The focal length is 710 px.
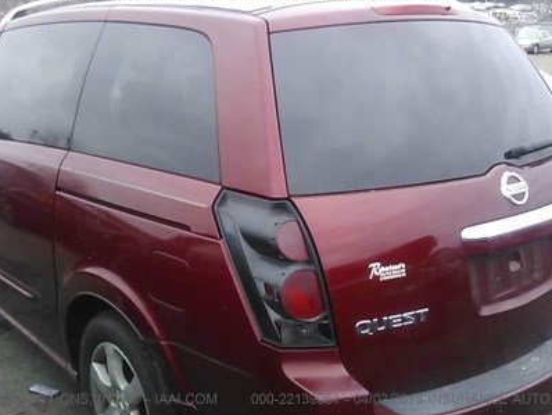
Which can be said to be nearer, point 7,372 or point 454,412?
point 454,412

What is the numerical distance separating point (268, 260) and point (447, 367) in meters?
0.68

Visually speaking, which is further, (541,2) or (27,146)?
(541,2)

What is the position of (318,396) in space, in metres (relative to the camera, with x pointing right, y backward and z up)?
(0.12, -2.01, -0.54)

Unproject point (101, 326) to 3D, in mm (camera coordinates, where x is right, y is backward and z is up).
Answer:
(-668, -2687, -458)

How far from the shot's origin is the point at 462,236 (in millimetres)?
2208

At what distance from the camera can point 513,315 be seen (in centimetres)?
236

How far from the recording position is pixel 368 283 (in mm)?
2071

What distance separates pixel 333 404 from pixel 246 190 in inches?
26.7

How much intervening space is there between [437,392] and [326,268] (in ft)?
1.86

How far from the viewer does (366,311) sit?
2072 mm

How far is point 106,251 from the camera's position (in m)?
2.58

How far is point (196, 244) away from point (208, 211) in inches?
4.4

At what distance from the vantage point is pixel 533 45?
126ft

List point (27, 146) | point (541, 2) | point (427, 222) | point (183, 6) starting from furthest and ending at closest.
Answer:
point (541, 2), point (27, 146), point (183, 6), point (427, 222)

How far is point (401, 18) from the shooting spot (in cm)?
253

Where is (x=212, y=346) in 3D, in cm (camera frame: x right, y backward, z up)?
(-20, -220, -43)

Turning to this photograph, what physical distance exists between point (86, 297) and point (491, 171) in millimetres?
1586

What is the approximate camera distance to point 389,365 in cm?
212

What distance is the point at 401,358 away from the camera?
214 cm

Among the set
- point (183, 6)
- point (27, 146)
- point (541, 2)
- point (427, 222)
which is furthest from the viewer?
point (541, 2)

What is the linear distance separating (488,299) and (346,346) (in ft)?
1.76

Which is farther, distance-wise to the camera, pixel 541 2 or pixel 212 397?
pixel 541 2
